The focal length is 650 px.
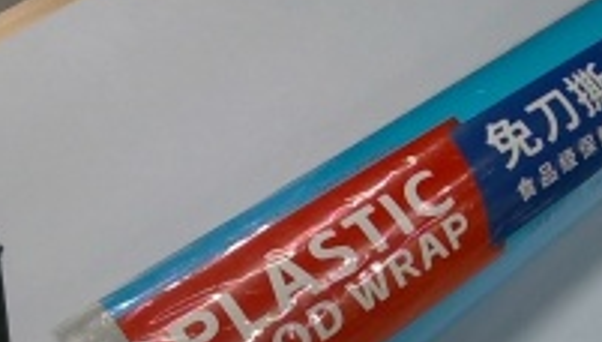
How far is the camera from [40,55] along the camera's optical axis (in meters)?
0.385

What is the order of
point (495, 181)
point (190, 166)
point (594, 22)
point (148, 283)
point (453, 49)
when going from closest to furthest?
point (148, 283)
point (495, 181)
point (594, 22)
point (190, 166)
point (453, 49)

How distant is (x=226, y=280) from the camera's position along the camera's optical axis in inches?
6.02

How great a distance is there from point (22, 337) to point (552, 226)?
6.97 inches

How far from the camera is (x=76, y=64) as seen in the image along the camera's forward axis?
14.57 inches

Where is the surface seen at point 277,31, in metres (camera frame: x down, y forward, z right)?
(-0.077, 0.368, -0.015)

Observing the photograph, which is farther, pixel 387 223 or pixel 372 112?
pixel 372 112

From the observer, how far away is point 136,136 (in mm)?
305

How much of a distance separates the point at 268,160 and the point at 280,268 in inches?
4.99

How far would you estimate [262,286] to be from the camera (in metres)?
0.153

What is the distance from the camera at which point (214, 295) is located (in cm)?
15.0

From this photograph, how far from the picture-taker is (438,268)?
171 mm

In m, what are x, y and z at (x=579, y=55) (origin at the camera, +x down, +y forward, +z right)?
(-0.034, 0.208, 0.083)

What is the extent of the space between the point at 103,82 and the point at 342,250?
232 millimetres

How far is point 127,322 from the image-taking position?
5.70 inches

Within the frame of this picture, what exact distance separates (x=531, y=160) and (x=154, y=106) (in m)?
0.195

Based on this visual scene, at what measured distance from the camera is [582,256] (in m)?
0.220

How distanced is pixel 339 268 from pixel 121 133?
18.2 centimetres

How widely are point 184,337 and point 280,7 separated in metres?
0.282

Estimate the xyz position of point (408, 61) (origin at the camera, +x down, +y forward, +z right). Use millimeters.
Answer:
(-52, 326, 51)

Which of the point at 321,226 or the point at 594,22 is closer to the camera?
the point at 321,226

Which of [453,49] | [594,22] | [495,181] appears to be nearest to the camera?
[495,181]

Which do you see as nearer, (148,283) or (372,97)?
(148,283)
